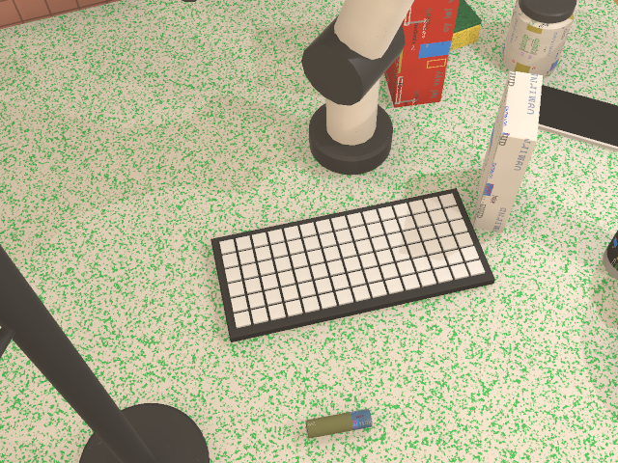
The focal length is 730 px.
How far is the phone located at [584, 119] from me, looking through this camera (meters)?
about 0.944 m

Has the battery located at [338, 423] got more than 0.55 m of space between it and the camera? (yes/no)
yes

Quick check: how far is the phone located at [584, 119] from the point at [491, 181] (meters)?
about 0.240 m

